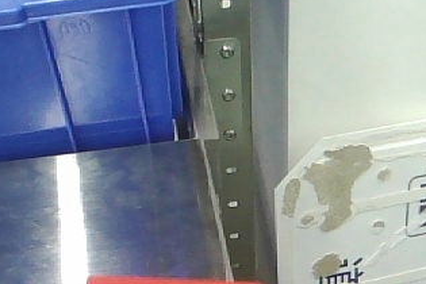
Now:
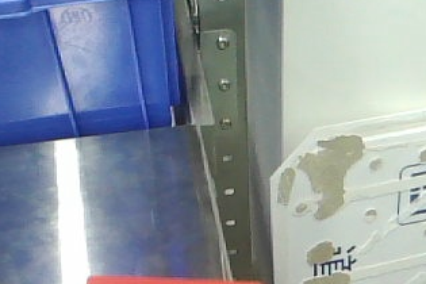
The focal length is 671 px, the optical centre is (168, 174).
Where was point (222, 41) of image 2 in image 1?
[226, 49]
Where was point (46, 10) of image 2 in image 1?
[43, 21]
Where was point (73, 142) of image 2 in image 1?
[72, 158]
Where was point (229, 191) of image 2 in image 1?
[232, 203]
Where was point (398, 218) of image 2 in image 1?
[406, 229]
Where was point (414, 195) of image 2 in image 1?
[423, 206]
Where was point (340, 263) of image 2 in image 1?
[346, 275]
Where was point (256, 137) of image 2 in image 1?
[260, 146]
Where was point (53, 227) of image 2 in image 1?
[49, 252]
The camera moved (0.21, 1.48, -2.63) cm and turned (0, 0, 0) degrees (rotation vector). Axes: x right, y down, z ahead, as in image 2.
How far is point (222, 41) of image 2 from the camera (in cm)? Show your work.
Same point in image 1: (226, 49)
Lens distortion: small
Corrected for the turn = (226, 49) rotated by (0, 0, 0) degrees = (226, 49)
Shift in y = 49 - 41 = 8 px, too small to triangulate
Depth ≈ 70.3 cm
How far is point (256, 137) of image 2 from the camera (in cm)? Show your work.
Same point in image 1: (260, 146)
Lens distortion: small
Corrected for the turn = (260, 146) rotated by (0, 0, 0) degrees = (260, 146)
Shift in y = 146 - 137 = 9 px, too small to triangulate
Depth ≈ 93.9 cm
